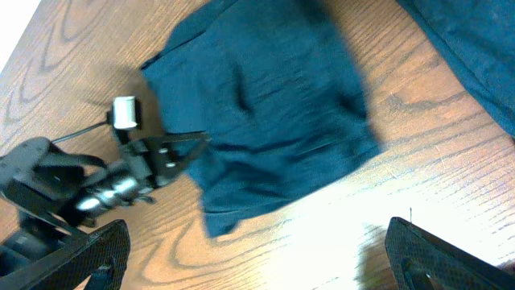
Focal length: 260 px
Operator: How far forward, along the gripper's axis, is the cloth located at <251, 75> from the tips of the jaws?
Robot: 10.4 inches or so.
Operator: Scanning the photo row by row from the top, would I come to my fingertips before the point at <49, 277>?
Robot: Yes.
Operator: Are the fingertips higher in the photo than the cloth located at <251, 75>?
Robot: No.
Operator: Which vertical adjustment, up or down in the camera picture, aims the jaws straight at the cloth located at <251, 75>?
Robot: The gripper should go up.
